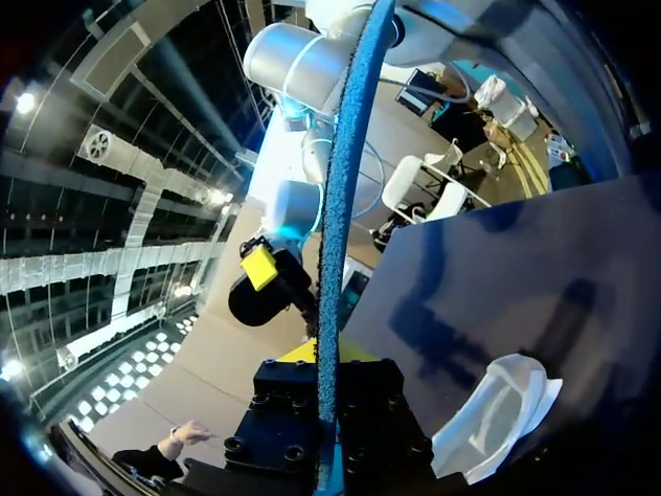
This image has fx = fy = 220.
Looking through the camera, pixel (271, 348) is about 2.51 metres away.
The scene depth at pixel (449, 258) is 0.50 metres.
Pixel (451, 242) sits 0.52 metres from the camera.
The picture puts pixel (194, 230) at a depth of 6.10 metres.
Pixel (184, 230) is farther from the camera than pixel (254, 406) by 5.70 metres.
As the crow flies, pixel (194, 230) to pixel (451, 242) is 7.30 metres.
